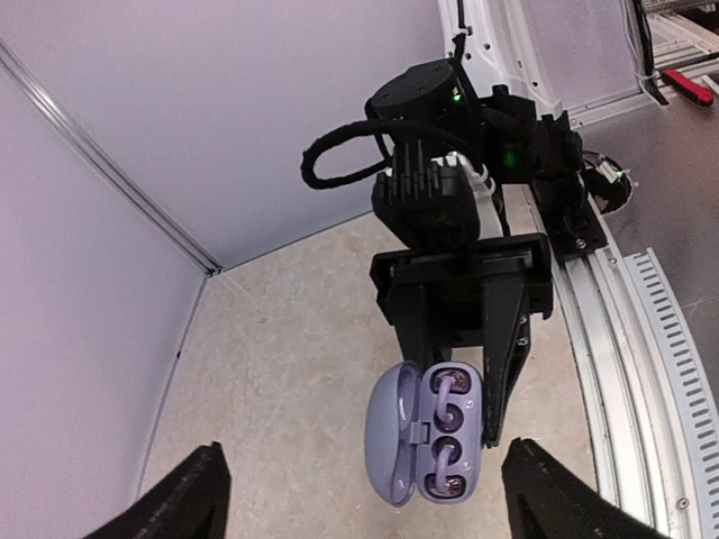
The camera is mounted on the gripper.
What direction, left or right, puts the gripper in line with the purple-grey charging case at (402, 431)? From what I can see, right.
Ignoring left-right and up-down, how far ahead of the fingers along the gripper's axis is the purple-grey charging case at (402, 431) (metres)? 0.046 m more.
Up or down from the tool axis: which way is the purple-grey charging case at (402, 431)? Shift down.
